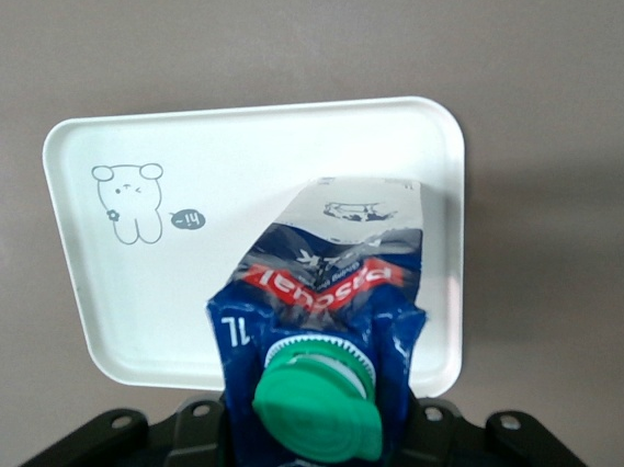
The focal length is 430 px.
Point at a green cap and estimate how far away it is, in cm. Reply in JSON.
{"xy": [315, 391], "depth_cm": 9.9}
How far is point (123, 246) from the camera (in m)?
0.331
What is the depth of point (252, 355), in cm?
10.8
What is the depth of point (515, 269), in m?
0.295
